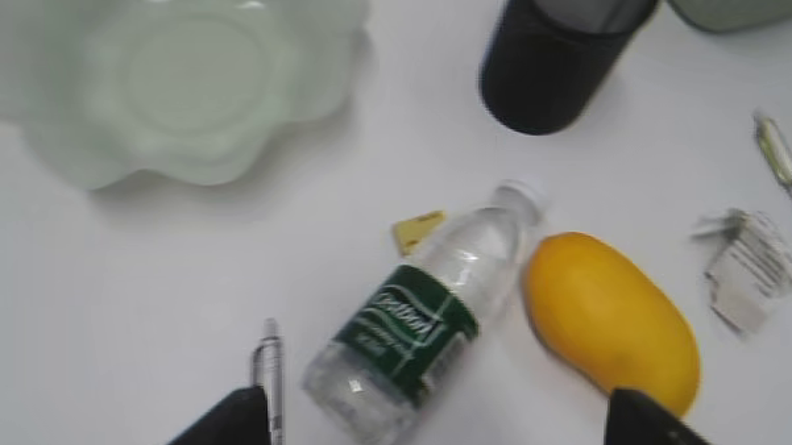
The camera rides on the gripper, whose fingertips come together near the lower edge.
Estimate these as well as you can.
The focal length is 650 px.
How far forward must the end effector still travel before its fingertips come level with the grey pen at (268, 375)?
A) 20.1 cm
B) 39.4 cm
A
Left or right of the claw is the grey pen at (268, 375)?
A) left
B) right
A
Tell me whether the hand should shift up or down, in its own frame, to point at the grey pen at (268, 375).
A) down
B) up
A
